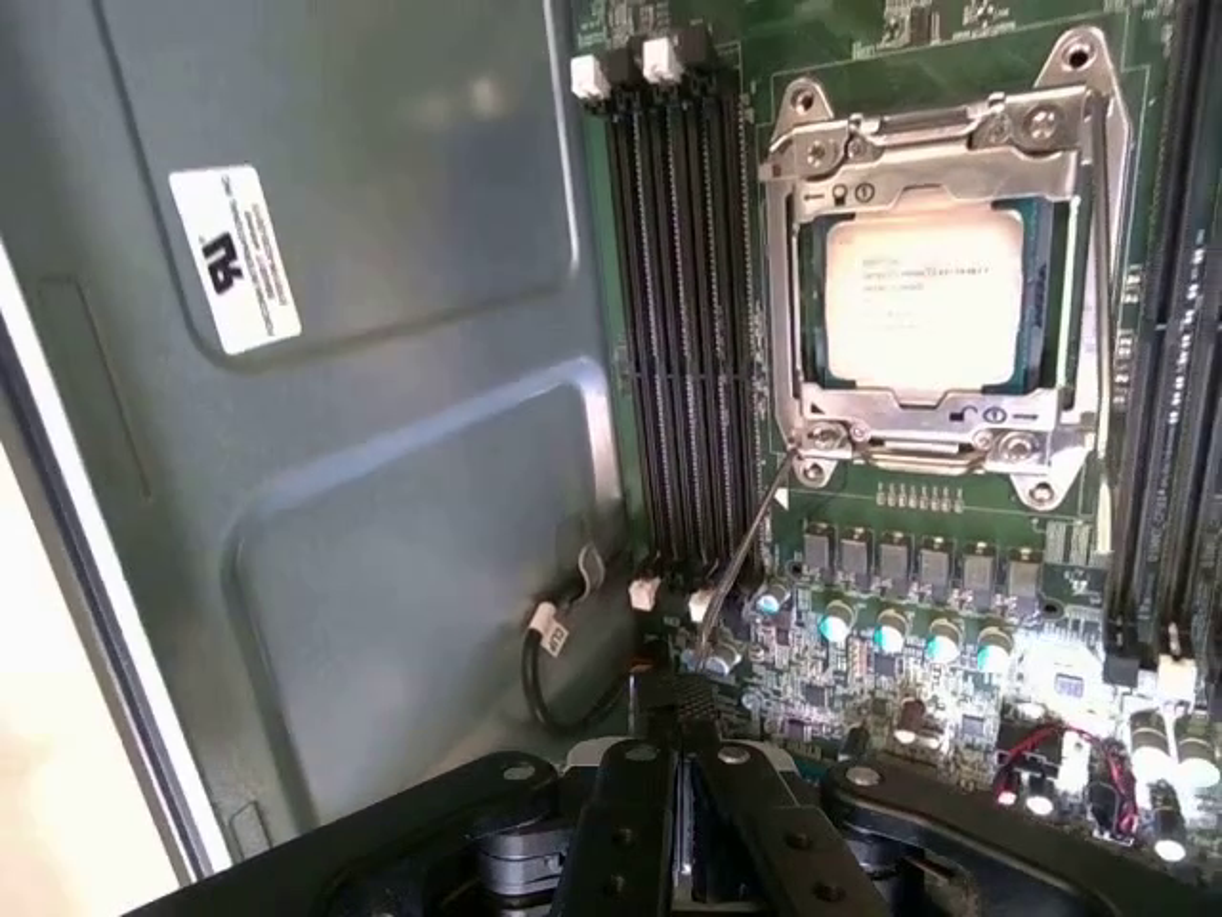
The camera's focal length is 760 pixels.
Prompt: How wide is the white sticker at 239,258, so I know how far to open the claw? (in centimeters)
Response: 1.5 cm.

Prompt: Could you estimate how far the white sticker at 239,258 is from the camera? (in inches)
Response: 5.1 in.

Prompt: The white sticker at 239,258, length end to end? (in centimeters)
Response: 3.0 cm.

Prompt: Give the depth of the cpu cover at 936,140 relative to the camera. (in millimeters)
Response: 161 mm.

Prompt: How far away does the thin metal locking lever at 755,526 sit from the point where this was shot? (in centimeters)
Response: 21.8 cm.

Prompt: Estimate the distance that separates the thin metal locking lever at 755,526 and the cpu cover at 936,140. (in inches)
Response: 4.3 in.

